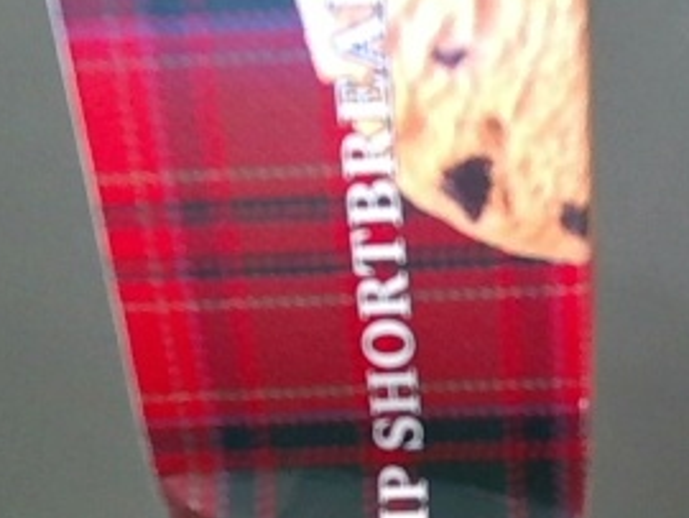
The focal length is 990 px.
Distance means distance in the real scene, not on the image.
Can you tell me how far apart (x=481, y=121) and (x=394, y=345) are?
19 millimetres

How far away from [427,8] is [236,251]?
0.024 meters

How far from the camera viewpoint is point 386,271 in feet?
0.259

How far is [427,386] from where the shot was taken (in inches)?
3.11

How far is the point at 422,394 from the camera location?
7.9 cm

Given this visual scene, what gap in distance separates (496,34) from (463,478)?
35mm

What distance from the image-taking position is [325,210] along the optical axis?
80mm

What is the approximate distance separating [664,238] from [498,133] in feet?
1.318

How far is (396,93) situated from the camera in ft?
0.255

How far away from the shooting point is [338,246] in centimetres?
8.0

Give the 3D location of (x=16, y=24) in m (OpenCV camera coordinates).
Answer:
(-0.148, -0.106, 0.516)

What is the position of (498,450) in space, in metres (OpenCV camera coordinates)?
(0.012, 0.015, 0.079)

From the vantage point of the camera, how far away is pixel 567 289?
0.256ft

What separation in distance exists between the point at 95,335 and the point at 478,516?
484 millimetres

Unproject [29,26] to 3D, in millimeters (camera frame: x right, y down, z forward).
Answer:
(-143, -105, 515)

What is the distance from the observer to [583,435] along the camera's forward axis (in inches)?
3.18

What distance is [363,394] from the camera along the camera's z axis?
0.263ft
